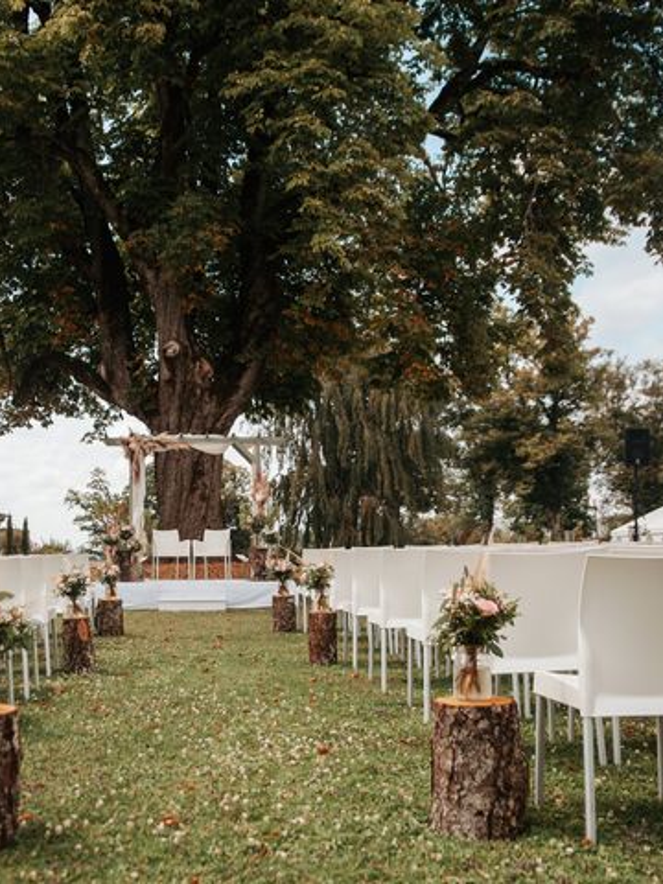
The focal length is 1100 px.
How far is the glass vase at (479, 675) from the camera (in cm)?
430.5
